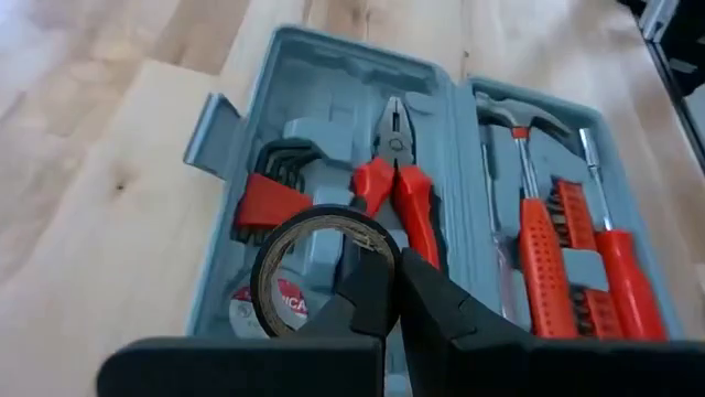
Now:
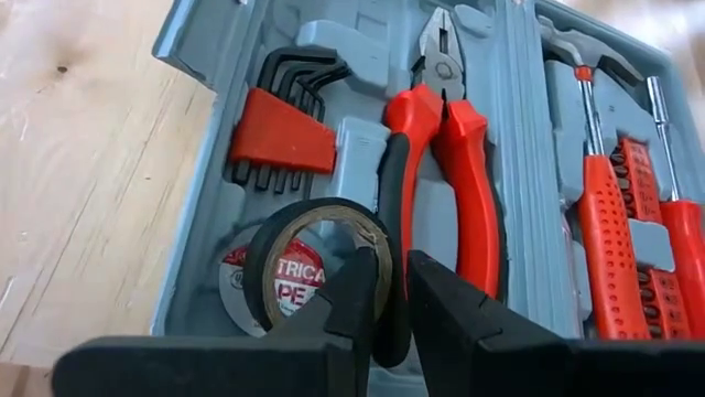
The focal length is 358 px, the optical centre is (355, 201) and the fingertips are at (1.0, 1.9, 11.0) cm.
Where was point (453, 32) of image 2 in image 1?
[404, 114]
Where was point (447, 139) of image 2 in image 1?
[400, 197]
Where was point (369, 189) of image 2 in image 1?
[336, 240]
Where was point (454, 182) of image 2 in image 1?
[407, 230]
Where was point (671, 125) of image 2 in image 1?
[603, 166]
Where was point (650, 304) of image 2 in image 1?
[588, 320]
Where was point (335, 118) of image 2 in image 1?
[312, 189]
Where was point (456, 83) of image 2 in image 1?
[406, 153]
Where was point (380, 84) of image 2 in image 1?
[346, 160]
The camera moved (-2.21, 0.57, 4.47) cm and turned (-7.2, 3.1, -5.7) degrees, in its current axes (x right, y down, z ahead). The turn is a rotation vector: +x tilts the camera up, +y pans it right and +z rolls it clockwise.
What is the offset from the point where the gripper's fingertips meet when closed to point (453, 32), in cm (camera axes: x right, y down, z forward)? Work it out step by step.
Match in image 1: (404, 114)
Lens distortion: small
Without the rotation = (404, 114) rotated by (7.2, -3.1, 5.7) degrees = (397, 70)
Disparity in x = 397 − 453 = -56 px
Pixels from centre = 397 − 355 = 42 px
Depth = (focal length × move right − pixels from centre × move ahead) / disparity = (358 × (-2.21) − 42 × 4.47) / (-56) = (-791.18 − 187.74) / (-56) = -978.92 / (-56) = 17.5 cm
Right of the camera = (x − centre x) × depth / focal length = (453 − 355) × 17.5 / 358 = 4.8 cm
Down from the camera = (y − centre y) × depth / focal length = (32 − 201) × 17.5 / 358 = -8.3 cm
Offset = (right, down, depth) − fingertips = (4.8, -8.3, 17.5) − (1.0, 1.9, 11.0) = (3.8, -10.2, 6.5) cm
Would closing now pinch that exact spot? no
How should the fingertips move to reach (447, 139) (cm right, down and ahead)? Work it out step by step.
Match in image 1: (400, 197)
Lens distortion: small
Without the rotation = (400, 197) rotated by (7.2, -3.1, 5.7) degrees = (383, 155)
Disparity in x = 383 − 447 = -64 px
Pixels from centre = 383 − 355 = 28 px
Depth = (focal length × move right − pixels from centre × move ahead) / disparity = (358 × (-2.21) − 28 × 4.47) / (-64) = (-791.18 − 125.16) / (-64) = -916.34 / (-64) = 14.3 cm
Right of the camera = (x − centre x) × depth / focal length = (447 − 355) × 14.3 / 358 = 3.7 cm
Down from the camera = (y − centre y) × depth / focal length = (139 − 201) × 14.3 / 358 = -2.5 cm
Offset = (right, down, depth) − fingertips = (3.7, -2.5, 14.3) − (1.0, 1.9, 11.0) = (2.7, -4.4, 3.3) cm
Would closing now pinch that exact spot? no
